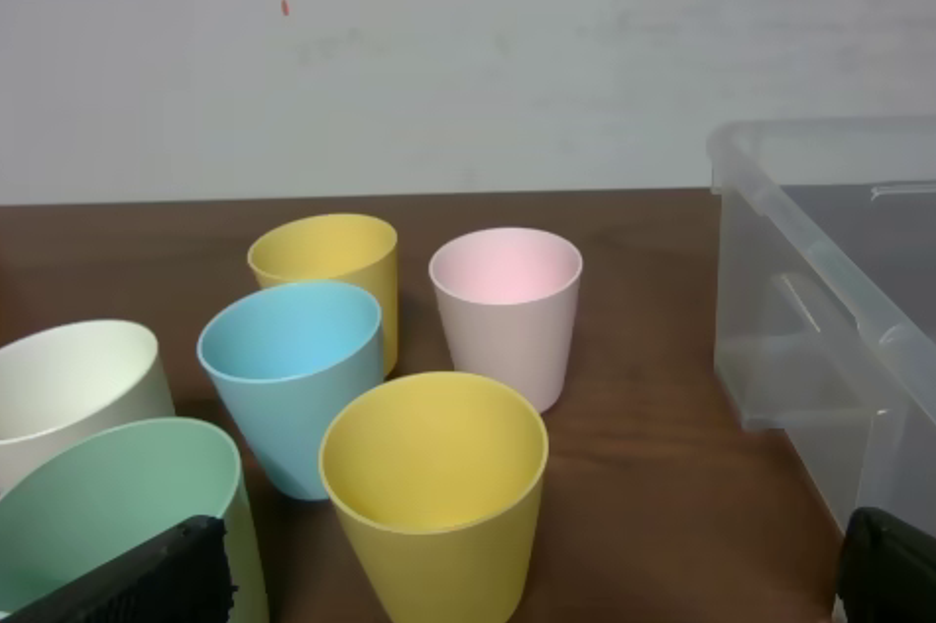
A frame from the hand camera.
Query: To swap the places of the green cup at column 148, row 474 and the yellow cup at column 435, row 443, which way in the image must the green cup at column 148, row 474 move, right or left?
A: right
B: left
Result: A
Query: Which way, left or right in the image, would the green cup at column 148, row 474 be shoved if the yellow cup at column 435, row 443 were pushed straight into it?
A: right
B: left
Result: B
